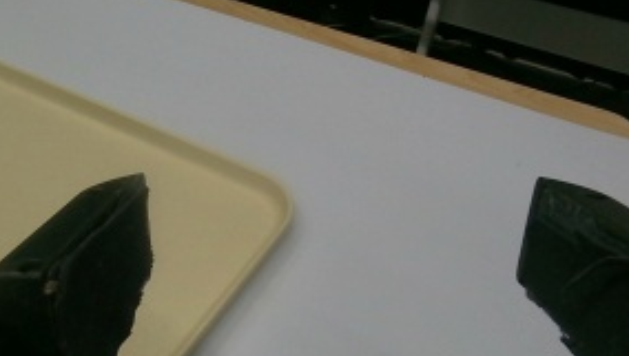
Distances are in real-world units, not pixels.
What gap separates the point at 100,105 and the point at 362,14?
1.59m

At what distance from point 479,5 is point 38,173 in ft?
5.38

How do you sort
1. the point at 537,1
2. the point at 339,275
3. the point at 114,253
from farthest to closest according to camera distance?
1. the point at 537,1
2. the point at 339,275
3. the point at 114,253

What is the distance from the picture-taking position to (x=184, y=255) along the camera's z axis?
252mm

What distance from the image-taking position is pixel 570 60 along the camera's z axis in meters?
1.98

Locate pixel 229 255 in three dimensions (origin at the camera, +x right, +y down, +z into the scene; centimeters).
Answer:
(-4.6, 4.2, 25.6)

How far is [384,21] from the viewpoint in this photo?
190.4 cm

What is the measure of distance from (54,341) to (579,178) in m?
0.38

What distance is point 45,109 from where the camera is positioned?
33.6 cm

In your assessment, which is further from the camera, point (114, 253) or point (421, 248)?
point (421, 248)

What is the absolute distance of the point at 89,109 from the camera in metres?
0.33

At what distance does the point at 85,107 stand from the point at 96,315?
30.3cm

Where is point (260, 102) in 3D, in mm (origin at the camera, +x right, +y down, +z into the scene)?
(-44, -61, 390)

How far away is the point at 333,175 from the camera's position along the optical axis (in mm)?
327

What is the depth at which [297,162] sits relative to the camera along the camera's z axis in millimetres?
334

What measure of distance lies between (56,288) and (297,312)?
187 mm

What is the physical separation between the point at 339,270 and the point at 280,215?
48 millimetres

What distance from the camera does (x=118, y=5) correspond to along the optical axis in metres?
0.51

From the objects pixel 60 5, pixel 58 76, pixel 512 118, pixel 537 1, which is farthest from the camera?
pixel 537 1

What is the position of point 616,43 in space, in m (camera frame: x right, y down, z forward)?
(0.924, -0.414, 1.524)

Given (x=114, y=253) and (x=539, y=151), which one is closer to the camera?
(x=114, y=253)

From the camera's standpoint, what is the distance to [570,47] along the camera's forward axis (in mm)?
1588

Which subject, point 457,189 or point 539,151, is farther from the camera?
point 539,151
